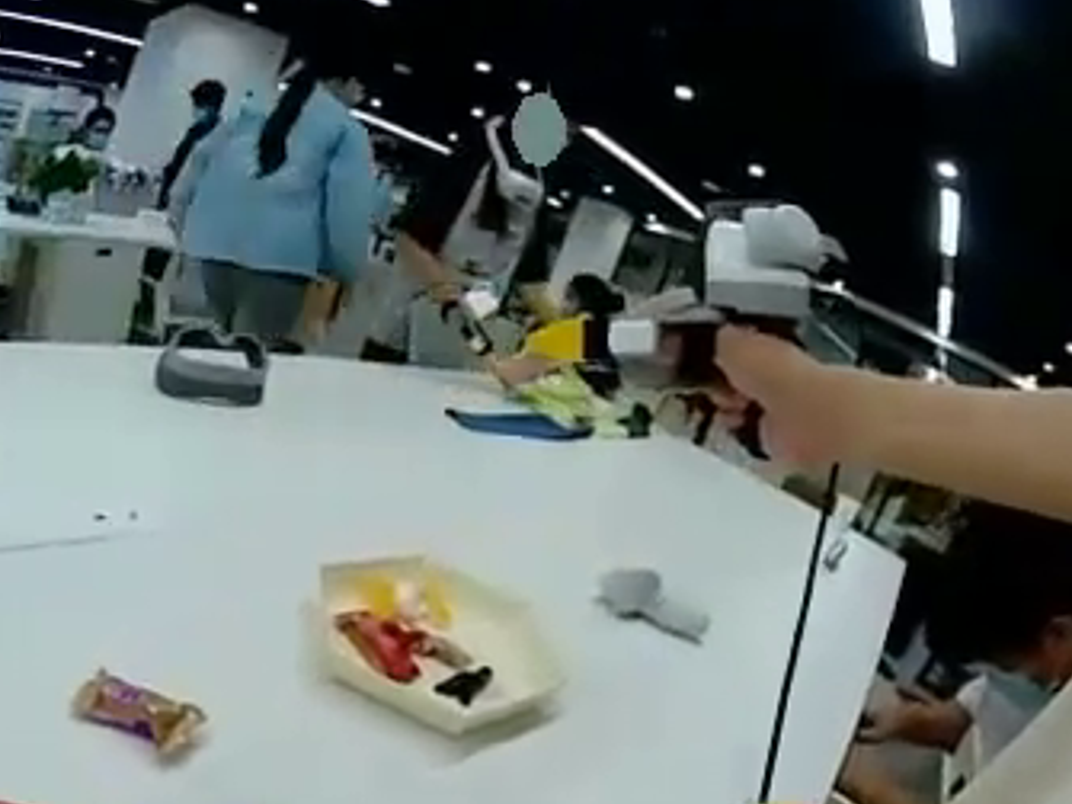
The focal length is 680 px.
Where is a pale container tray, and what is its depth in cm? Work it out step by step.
Pixel: (494, 629)
Edges: (320, 587), (552, 703)
Apparent span = √((552 - 320)² + (703 - 587)²) = 259 px
True span ≈ 21.1 cm
Distance = focal length · true span / apparent span = 680 · 21.1 / 259 = 55.4 cm
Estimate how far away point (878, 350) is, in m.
5.171
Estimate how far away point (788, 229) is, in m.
0.352
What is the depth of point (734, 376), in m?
0.378
